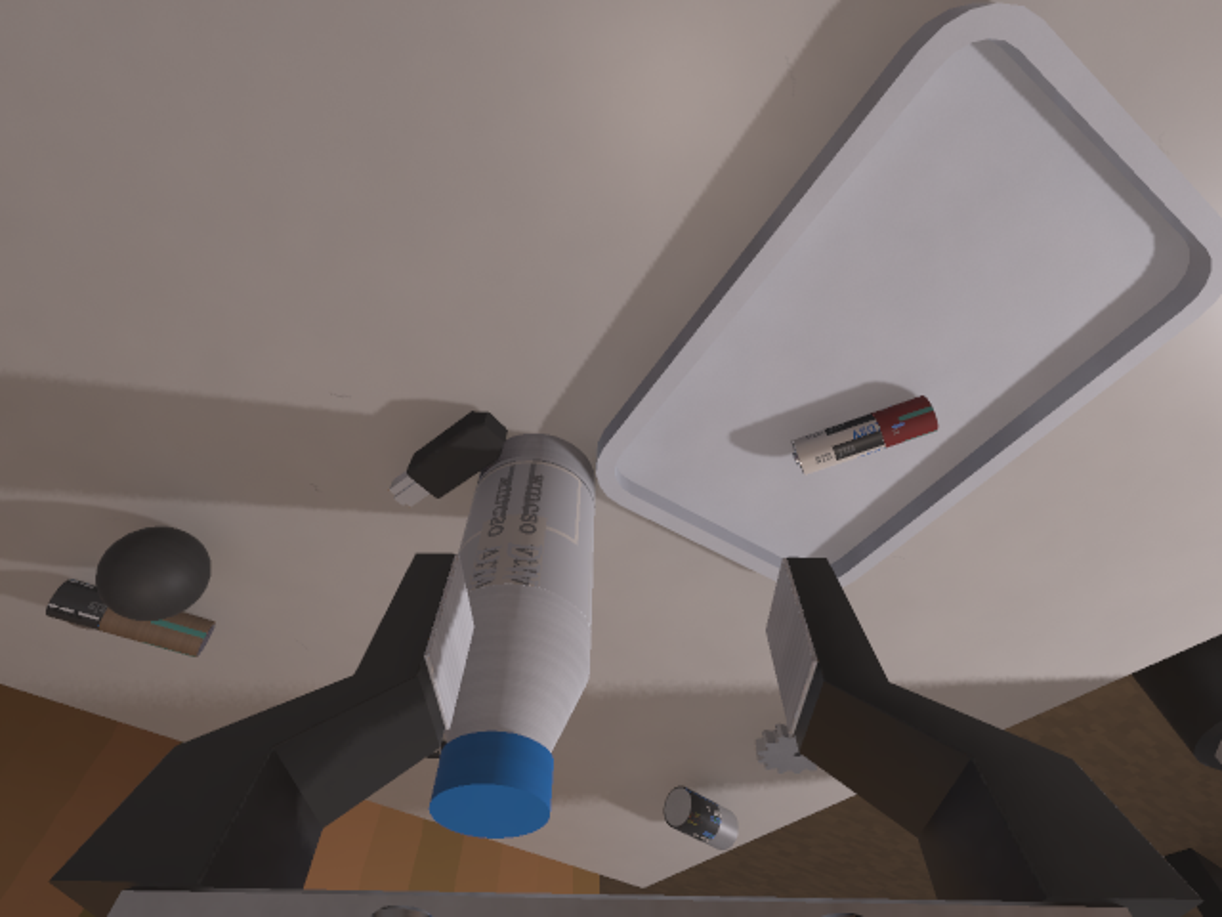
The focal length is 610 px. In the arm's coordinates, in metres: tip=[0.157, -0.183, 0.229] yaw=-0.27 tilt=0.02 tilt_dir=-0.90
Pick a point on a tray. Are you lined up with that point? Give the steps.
Tray: pixel (917, 293)
Going straight down, the gripper lands at: (613, 285)
Error right in the image ~ 0.102 m
Error up in the image ~ -0.001 m
Image right, in the arm's axes = (cos(yaw), sin(yaw)) = (cos(-0.27), sin(-0.27)) = (0.964, -0.267)
Image up, in the arm's axes = (-sin(yaw), cos(yaw)) = (0.267, 0.964)
Move = error right * image right + error up * image up = 0.102 * (0.964, -0.267) + (-0.001) * (0.267, 0.964) = (0.098, -0.028) m
Target = tip + move = (0.157, -0.183) + (0.098, -0.028) = (0.255, -0.211) m
Length of the move = sqrt(0.098**2 + (-0.028)**2) = 0.102 m
Lined up (within 0.02 m)? 0.102 >= 0.02, so no
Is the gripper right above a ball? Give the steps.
Ball: pixel (153, 574)
Going straight down, the gripper lands at: (613, 285)
Error right in the image ~ -0.185 m
Error up in the image ~ -0.108 m
Image right, in the arm's axes = (cos(yaw), sin(yaw)) = (cos(-0.27), sin(-0.27)) = (0.964, -0.267)
Image up, in the arm's axes = (-sin(yaw), cos(yaw)) = (0.267, 0.964)
Move = error right * image right + error up * image up = -0.185 * (0.964, -0.267) + (-0.108) * (0.267, 0.964) = (-0.207, -0.055) m
Target = tip + move = (0.157, -0.183) + (-0.207, -0.055) = (-0.050, -0.238) m
Length of the move = sqrt((-0.207)**2 + (-0.055)**2) = 0.214 m
Lined up (within 0.02 m)? 0.214 >= 0.02, so no
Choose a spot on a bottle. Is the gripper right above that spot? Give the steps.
Bottle: pixel (520, 637)
Going straight down, the gripper lands at: (613, 285)
Error right in the image ~ -0.026 m
Error up in the image ~ -0.063 m
Image right, in the arm's axes = (cos(yaw), sin(yaw)) = (cos(-0.27), sin(-0.27)) = (0.964, -0.267)
Image up, in the arm's axes = (-sin(yaw), cos(yaw)) = (0.267, 0.964)
Move = error right * image right + error up * image up = -0.026 * (0.964, -0.267) + (-0.063) * (0.267, 0.964) = (-0.042, -0.054) m
Target = tip + move = (0.157, -0.183) + (-0.042, -0.054) = (0.115, -0.237) m
Length of the move = sqrt((-0.042)**2 + (-0.054)**2) = 0.068 m
Lined up (within 0.02 m)? 0.068 >= 0.02, so no
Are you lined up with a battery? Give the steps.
Battery: pixel (865, 434)
Going straight down, the gripper lands at: (613, 285)
Error right in the image ~ 0.093 m
Error up in the image ~ -0.050 m
Image right, in the arm's axes = (cos(yaw), sin(yaw)) = (cos(-0.27), sin(-0.27)) = (0.964, -0.267)
Image up, in the arm's axes = (-sin(yaw), cos(yaw)) = (0.267, 0.964)
Move = error right * image right + error up * image up = 0.093 * (0.964, -0.267) + (-0.050) * (0.267, 0.964) = (0.076, -0.073) m
Target = tip + move = (0.157, -0.183) + (0.076, -0.073) = (0.233, -0.256) m
Length of the move = sqrt(0.076**2 + (-0.073)**2) = 0.105 m
Lined up (within 0.02 m)? 0.105 >= 0.02, so no
